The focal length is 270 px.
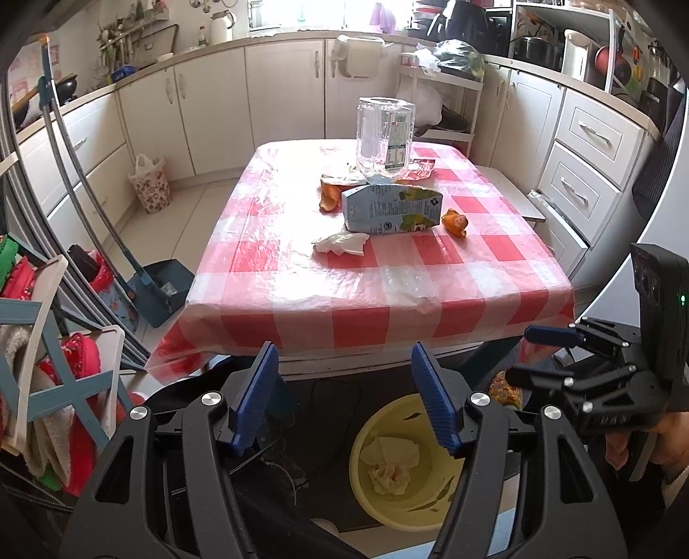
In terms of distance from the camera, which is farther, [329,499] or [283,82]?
[283,82]

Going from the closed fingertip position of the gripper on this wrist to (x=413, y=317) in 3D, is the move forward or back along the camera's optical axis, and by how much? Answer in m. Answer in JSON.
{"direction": "forward", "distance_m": 0.126}

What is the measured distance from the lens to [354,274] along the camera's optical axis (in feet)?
0.921

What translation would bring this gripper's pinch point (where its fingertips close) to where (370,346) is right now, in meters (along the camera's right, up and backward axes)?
(0.030, -0.037, -0.151)

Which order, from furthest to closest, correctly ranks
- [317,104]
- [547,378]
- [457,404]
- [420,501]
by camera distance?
[317,104] → [420,501] → [547,378] → [457,404]

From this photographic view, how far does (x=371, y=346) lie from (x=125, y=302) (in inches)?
31.63

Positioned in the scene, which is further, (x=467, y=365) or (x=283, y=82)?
(x=283, y=82)

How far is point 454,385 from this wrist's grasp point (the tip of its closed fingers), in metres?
0.061

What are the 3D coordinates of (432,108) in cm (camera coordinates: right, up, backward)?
(37.8, 73.1, -90.9)

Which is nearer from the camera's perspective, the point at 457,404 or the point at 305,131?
the point at 457,404

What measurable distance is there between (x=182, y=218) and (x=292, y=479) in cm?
116.8

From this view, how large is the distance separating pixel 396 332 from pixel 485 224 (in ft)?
0.779

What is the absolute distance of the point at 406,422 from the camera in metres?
0.449

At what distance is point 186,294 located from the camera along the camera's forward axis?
763mm

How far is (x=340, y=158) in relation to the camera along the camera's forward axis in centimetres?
49.9

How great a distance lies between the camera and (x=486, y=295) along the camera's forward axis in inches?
10.43

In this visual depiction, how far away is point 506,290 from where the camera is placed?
0.269 meters

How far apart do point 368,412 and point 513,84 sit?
51.43 inches

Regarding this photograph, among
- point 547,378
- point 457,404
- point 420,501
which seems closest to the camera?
point 457,404

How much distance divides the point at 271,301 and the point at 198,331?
0.089 metres

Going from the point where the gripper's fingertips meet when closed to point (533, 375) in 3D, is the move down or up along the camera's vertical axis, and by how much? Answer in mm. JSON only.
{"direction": "down", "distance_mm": 29}

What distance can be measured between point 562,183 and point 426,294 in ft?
2.782

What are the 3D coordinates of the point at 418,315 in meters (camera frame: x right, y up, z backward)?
(0.074, -0.035, -0.256)

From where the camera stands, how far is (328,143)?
559 millimetres

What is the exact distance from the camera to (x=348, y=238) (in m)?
0.294

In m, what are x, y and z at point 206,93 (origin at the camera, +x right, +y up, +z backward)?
(-0.649, 0.884, -0.902)

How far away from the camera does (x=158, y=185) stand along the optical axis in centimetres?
103.8
